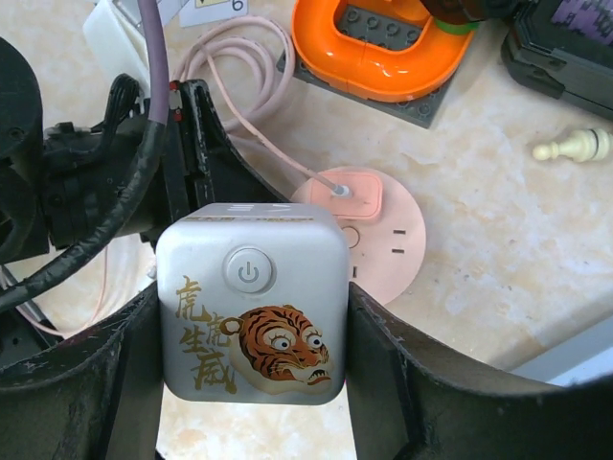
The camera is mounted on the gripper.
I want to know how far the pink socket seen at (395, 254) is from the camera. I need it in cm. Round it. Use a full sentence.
From the lens, the pink socket seen at (395, 254) is about 28 centimeters away.

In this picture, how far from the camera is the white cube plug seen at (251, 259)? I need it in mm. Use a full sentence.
The white cube plug seen at (251, 259) sits 113 millimeters from the camera.

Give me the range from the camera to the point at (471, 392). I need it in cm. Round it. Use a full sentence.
The distance from the camera to the point at (471, 392) is 6 centimeters.

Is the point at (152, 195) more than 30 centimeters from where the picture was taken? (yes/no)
No.

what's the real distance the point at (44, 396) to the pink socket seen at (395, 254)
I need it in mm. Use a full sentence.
The distance separating the point at (44, 396) and the pink socket seen at (395, 254) is roughly 245 millimeters.

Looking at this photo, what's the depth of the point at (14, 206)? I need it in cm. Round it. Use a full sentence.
In this image, the depth of the point at (14, 206) is roughly 14 centimeters.

